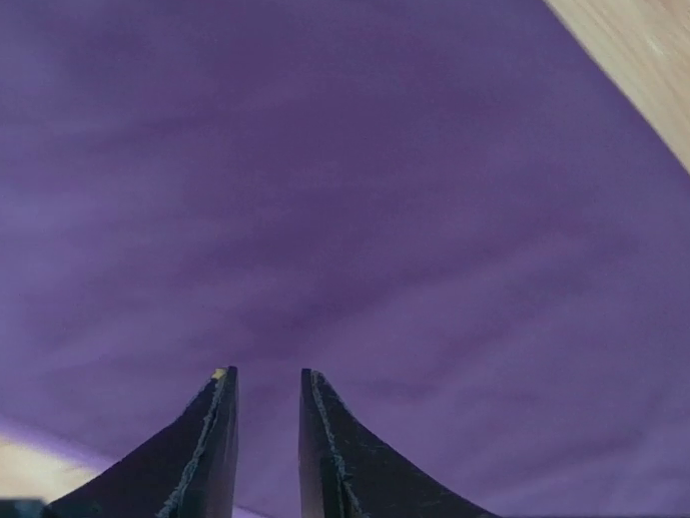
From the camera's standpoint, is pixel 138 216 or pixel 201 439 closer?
pixel 201 439

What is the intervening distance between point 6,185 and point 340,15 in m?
0.128

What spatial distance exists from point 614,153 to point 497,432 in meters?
0.142

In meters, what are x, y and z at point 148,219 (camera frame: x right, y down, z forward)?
(-0.071, -0.014, 0.229)

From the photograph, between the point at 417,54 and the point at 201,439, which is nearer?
the point at 201,439

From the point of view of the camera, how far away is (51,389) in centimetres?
23.6

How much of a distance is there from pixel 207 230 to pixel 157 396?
0.237 ft

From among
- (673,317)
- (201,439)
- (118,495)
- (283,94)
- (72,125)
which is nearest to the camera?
(118,495)

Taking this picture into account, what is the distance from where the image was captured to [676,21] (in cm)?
28.4

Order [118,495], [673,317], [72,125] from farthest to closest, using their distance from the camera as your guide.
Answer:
[673,317] → [72,125] → [118,495]

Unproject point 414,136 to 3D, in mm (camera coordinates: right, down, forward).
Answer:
(25, -46, 257)

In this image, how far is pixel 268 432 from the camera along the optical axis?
280 millimetres

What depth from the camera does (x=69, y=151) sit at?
0.211 m

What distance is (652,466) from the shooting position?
1.267ft

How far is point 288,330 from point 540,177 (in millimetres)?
123

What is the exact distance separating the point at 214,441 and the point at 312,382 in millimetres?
39

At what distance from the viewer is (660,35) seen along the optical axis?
28.3 centimetres

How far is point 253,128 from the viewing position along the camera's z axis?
23.3 centimetres

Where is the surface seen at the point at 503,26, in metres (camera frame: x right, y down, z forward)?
(0.058, -0.086, 0.256)

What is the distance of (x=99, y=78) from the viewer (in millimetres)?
208

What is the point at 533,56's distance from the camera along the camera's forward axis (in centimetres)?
26.5

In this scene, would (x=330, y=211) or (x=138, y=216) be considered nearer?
(x=138, y=216)

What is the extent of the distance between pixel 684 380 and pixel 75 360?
1.032 ft
